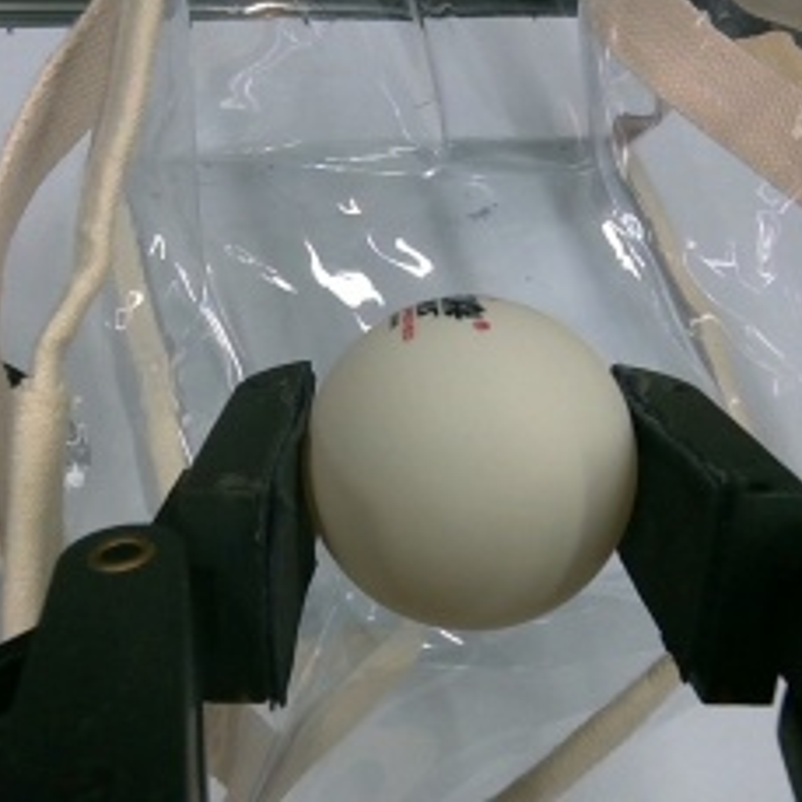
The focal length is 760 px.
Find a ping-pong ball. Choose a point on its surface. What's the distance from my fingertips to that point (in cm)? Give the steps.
Where the fingertips would meet: pixel (458, 425), depth ≈ 11.2 cm
Ping-pong ball: pixel (467, 439), depth ≈ 8.0 cm
Forward = object depth - fingertip depth = 8.0 - 11.2 = -3.2 cm
Right of the fingertips ≈ -0.2 cm
Down from the fingertips ≈ 0.0 cm
Total distance = √(forward² + right² + down²) = √((-3.2)² + (-0.2)² + 0.0²) = 3.2 cm
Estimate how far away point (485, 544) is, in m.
0.08
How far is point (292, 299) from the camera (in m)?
0.30
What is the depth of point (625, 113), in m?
0.32
